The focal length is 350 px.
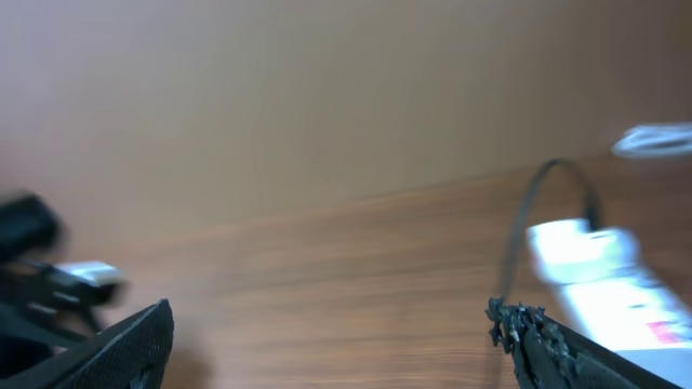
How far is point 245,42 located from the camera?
56.5 cm

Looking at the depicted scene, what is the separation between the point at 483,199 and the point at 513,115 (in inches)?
5.82

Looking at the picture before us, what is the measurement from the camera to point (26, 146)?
0.714 metres

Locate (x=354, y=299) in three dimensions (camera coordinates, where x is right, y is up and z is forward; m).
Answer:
(0.013, -0.122, 0.400)

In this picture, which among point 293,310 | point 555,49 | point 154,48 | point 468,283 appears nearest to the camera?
point 468,283

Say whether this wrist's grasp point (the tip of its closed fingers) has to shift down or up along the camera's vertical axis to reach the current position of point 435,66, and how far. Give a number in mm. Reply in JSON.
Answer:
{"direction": "up", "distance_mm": 232}

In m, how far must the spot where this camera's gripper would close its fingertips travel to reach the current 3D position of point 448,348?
0.254

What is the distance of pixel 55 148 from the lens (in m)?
0.704

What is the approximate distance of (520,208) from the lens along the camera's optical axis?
481 mm

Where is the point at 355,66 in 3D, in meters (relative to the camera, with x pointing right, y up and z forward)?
(0.020, 0.202, 0.558)

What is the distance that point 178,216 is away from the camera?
2.384 feet

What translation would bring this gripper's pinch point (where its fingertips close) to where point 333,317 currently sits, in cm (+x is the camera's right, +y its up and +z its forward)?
(-1.0, -10.1, 28.9)

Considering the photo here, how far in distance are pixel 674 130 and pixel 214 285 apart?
0.711 metres

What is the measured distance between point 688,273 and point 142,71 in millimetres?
780

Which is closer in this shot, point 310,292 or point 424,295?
point 424,295

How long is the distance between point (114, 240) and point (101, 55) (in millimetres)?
397

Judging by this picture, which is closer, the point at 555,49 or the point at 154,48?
the point at 555,49

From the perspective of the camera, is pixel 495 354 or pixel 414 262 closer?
pixel 495 354

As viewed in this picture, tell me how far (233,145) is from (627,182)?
0.617 metres

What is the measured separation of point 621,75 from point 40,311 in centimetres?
74.2

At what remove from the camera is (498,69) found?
1.740ft

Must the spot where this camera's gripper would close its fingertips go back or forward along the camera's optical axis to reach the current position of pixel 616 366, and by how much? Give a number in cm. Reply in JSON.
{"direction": "back", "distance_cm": 3.3}

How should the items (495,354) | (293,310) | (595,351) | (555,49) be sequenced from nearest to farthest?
(595,351), (495,354), (293,310), (555,49)

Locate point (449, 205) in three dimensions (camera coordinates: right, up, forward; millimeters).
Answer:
(164, -19, 541)

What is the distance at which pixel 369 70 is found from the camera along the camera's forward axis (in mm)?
558

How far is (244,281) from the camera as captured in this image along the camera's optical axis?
49.6 cm

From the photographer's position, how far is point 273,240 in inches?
23.23
